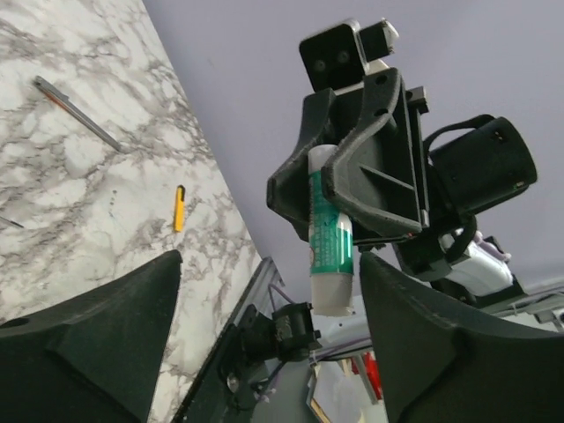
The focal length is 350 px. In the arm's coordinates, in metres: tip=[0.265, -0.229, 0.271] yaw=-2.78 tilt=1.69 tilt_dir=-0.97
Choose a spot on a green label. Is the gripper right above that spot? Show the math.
Green label: pixel (330, 240)
Going straight down, the gripper lands at: (269, 259)
Gap right in the image ≈ 0.002 m
Gap up in the image ≈ 0.000 m
Image right, in the arm's axes = (cos(yaw), sin(yaw)) = (cos(-2.78), sin(-2.78)) = (-0.935, -0.354)
Image up, in the arm's axes = (-sin(yaw), cos(yaw)) = (0.354, -0.935)
Move = gap right × image right + gap up × image up = 0.002 × (-0.935, -0.354) + 0.000 × (0.354, -0.935) = (-0.002, -0.001) m
Goal = tip + move = (0.265, -0.229) + (-0.002, -0.001) = (0.263, -0.230) m
Length of the move = √((-0.002)² + (-0.001)²) = 0.002 m
Lined up (within 0.02 m)? 0.002 < 0.02, so yes
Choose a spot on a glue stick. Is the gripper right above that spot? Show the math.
Glue stick: pixel (331, 270)
Going straight down, the gripper lands at: (269, 259)
Gap right in the image ≈ 0.009 m
Gap up in the image ≈ -0.010 m
Image right, in the arm's axes = (cos(yaw), sin(yaw)) = (cos(-2.78), sin(-2.78)) = (-0.935, -0.354)
Image up, in the arm's axes = (-sin(yaw), cos(yaw)) = (0.354, -0.935)
Move = gap right × image right + gap up × image up = 0.009 × (-0.935, -0.354) + (-0.010) × (0.354, -0.935) = (-0.012, 0.006) m
Goal = tip + move = (0.265, -0.229) + (-0.012, 0.006) = (0.253, -0.223) m
Length of the move = √((-0.012)² + 0.006²) = 0.013 m
Lined up (within 0.02 m)? 0.013 < 0.02, so yes
